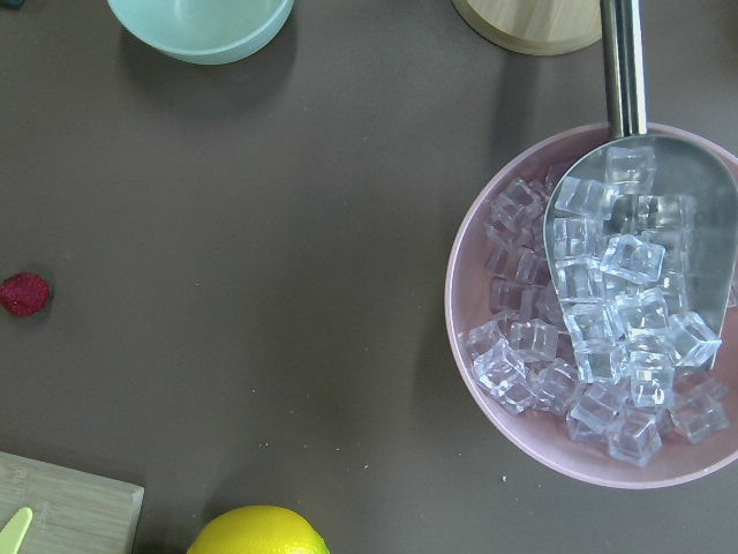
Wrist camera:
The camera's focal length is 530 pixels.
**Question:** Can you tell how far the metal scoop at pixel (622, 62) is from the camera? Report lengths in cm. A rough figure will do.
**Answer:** 27 cm

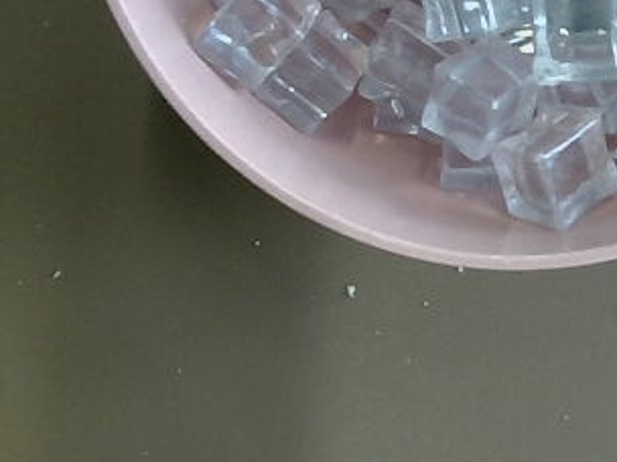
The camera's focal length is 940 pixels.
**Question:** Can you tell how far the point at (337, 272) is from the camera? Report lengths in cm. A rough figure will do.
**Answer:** 32 cm

